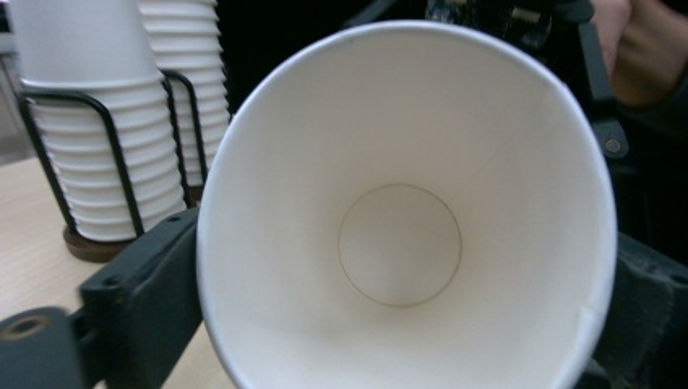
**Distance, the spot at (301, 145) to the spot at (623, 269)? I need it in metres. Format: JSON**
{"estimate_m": 0.069}

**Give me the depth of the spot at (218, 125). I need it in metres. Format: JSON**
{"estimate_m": 0.362}

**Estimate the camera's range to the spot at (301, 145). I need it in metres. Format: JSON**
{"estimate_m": 0.086}

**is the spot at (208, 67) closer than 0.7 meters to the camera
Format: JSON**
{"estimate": true}

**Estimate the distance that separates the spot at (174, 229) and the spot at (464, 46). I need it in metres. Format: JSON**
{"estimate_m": 0.069}

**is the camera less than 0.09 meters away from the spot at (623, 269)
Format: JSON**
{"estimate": true}

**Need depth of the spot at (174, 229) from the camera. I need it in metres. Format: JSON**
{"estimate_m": 0.074}

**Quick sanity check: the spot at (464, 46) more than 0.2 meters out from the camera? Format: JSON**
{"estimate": false}

